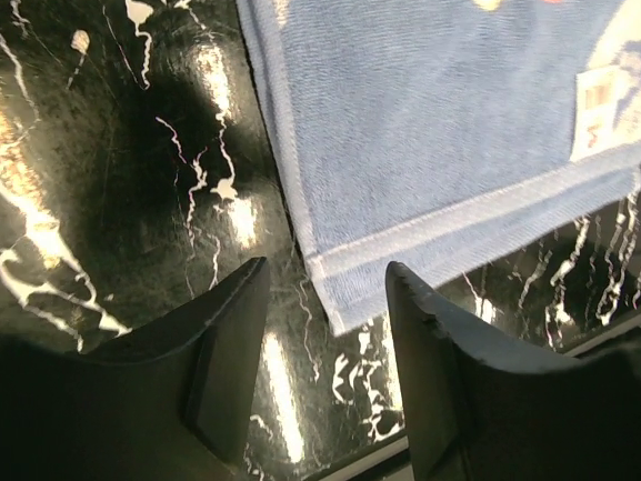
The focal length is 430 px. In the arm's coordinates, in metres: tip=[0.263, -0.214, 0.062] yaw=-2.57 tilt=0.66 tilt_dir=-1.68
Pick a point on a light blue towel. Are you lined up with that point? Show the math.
Light blue towel: pixel (433, 120)
Where the gripper would land if lowered vertically: (275, 222)
Gap right in the picture ≈ 0.073 m
Gap up in the picture ≈ 0.042 m
Picture right, in the arm's axes = (cos(yaw), sin(yaw)) = (cos(-2.57), sin(-2.57)) = (-0.841, -0.541)
Picture up, in the arm's axes = (-sin(yaw), cos(yaw)) = (0.541, -0.841)
Move = gap right × picture right + gap up × picture up = 0.073 × (-0.841, -0.541) + 0.042 × (0.541, -0.841) = (-0.039, -0.075) m
Target = tip + move = (0.263, -0.214) + (-0.039, -0.075) = (0.224, -0.289) m
Distance to move = √((-0.039)² + (-0.075)²) = 0.085 m
Lined up (within 0.02 m)? 0.085 ≥ 0.02, so no
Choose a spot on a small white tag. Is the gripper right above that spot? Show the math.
Small white tag: pixel (596, 86)
Where the gripper would land if lowered vertically: (275, 222)
Gap right in the picture ≈ 0.185 m
Gap up in the picture ≈ 0.056 m
Picture right, in the arm's axes = (cos(yaw), sin(yaw)) = (cos(-2.57), sin(-2.57)) = (-0.841, -0.541)
Picture up, in the arm's axes = (-sin(yaw), cos(yaw)) = (0.541, -0.841)
Move = gap right × picture right + gap up × picture up = 0.185 × (-0.841, -0.541) + 0.056 × (0.541, -0.841) = (-0.125, -0.147) m
Target = tip + move = (0.263, -0.214) + (-0.125, -0.147) = (0.138, -0.361) m
Distance to move = √((-0.125)² + (-0.147)²) = 0.193 m
Lined up (within 0.02 m)? 0.193 ≥ 0.02, so no
